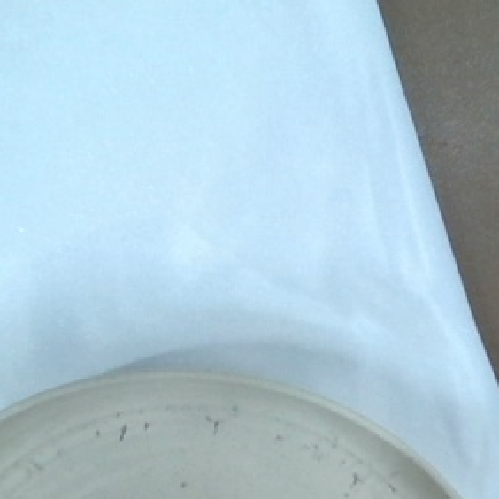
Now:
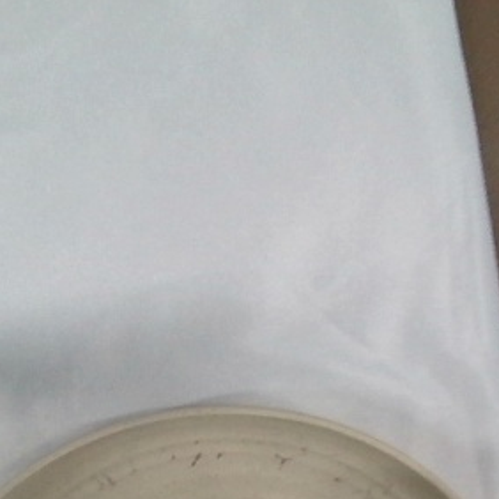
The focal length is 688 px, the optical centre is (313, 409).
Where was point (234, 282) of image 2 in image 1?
[132, 234]
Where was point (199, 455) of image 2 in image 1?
[124, 428]
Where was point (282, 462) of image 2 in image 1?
[215, 425]
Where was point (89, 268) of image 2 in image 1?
out of view
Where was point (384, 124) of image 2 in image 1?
[271, 26]
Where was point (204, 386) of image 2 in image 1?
[120, 353]
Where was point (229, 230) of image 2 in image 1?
[117, 177]
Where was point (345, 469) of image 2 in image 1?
[285, 425]
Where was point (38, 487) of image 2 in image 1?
out of view
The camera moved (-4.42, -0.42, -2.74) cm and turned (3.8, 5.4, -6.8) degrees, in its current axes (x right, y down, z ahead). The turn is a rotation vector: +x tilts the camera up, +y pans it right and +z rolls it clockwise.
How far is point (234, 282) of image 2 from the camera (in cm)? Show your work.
In image 1: (132, 234)
Lens distortion: small
With the camera's turn undone = (132, 234) rotated by (-3.8, -5.4, 6.8) degrees = (84, 253)
Shift in x = 84 - 234 = -150 px
Pixels from centre = 84 - 313 = -229 px
Depth = (focal length * move right - pixels from centre * move ahead) / shift = (688 * (-4.42) - (-229) * (-2.74)) / (-150) = (-3040.96 - 627.46) / (-150) = -3668.42 / (-150) = 24.5 cm
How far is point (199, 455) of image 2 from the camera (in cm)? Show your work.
In image 1: (124, 428)
Lens distortion: small
With the camera's turn undone = (124, 428) rotated by (-3.8, -5.4, 6.8) degrees = (48, 448)
Shift in x = 48 - 199 = -151 px
Pixels from centre = 48 - 313 = -265 px
Depth = (focal length * move right - pixels from centre * move ahead) / shift = (688 * (-4.42) - (-265) * (-2.74)) / (-151) = (-3040.96 - 726.1) / (-151) = -3767.06 / (-151) = 24.9 cm
